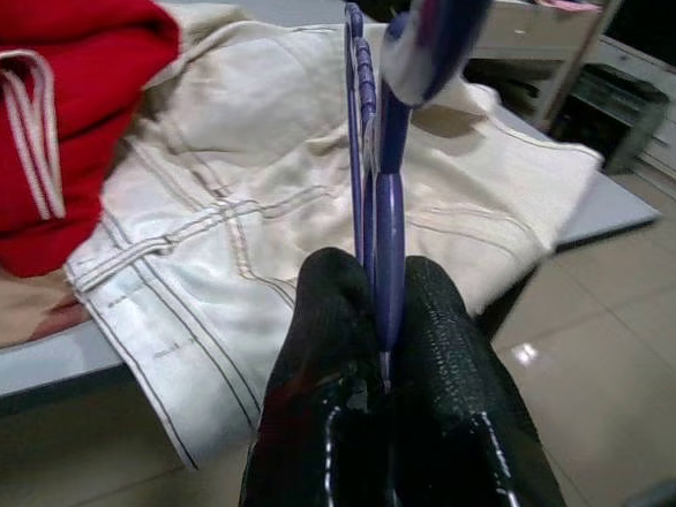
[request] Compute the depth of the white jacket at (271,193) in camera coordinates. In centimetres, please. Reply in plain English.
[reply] It's 29.8 cm away.
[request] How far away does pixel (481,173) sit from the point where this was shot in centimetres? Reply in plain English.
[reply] Looks like 37.7 cm.
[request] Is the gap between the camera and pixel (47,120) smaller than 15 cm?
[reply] No
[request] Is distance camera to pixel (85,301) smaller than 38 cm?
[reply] Yes
